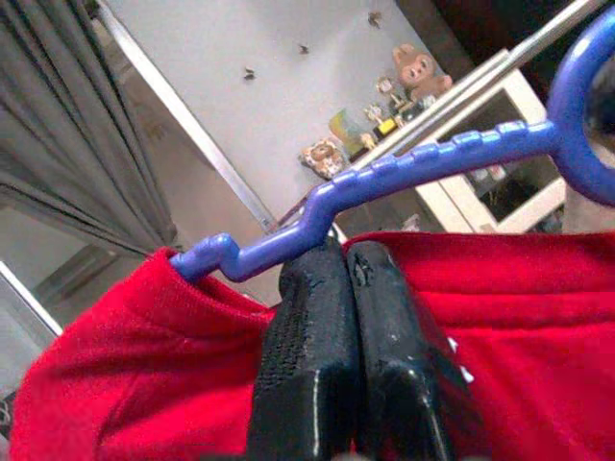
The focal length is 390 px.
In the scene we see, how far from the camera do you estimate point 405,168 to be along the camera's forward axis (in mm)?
87

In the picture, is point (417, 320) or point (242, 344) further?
point (242, 344)

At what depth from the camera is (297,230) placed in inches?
3.56

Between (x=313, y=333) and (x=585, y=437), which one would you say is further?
(x=585, y=437)

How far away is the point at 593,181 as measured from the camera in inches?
3.49

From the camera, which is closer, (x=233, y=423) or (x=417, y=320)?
(x=417, y=320)

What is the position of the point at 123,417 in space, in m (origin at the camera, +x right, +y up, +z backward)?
(-0.045, -0.045, -0.094)

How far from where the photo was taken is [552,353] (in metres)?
0.09

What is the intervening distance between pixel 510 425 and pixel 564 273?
0.04 meters

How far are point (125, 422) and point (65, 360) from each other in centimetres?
2.1

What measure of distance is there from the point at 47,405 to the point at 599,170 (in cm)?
13.8

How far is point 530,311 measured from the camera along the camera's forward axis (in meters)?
0.09

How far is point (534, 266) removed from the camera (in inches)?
3.80

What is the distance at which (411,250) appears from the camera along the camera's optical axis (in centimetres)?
9.9

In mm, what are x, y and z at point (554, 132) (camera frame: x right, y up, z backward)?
(56, 23, -88)

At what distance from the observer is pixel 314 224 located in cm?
8.9

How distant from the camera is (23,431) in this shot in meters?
0.09

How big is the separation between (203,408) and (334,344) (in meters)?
0.06

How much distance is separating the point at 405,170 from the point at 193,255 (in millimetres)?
52

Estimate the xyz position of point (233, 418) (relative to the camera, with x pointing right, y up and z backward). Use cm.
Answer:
(-1.9, -4.7, -9.8)

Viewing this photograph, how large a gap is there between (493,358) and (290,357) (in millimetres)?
59
